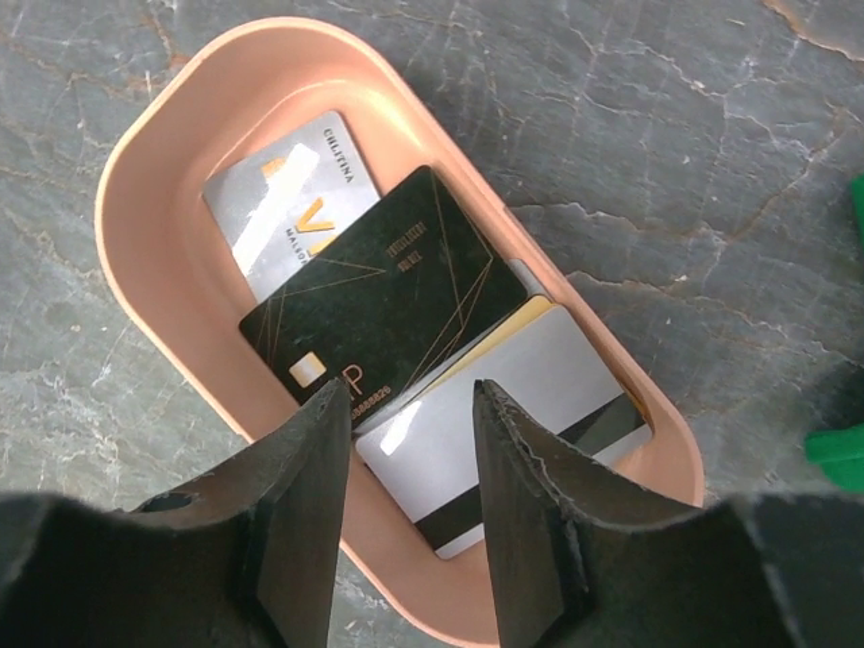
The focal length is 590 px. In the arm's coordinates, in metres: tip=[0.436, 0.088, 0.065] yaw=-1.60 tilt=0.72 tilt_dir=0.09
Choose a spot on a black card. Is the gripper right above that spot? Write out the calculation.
Black card: pixel (409, 286)
Going straight down, the gripper lands at: (426, 353)
Gap right in the picture ≈ -0.006 m
Gap up in the picture ≈ 0.022 m
Picture right, in the arm's axes = (cos(yaw), sin(yaw)) = (cos(-1.60), sin(-1.60)) = (-0.029, -1.000)
Picture up, in the arm's axes = (-sin(yaw), cos(yaw)) = (1.000, -0.029)
Move = gap right × picture right + gap up × picture up = -0.006 × (-0.029, -1.000) + 0.022 × (1.000, -0.029) = (0.022, 0.005) m
Goal = tip + move = (0.436, 0.088) + (0.022, 0.005) = (0.458, 0.093) m
Distance to move = √(0.022² + 0.005²) = 0.023 m
Lined up (within 0.02 m)? 0.023 ≥ 0.02, so no
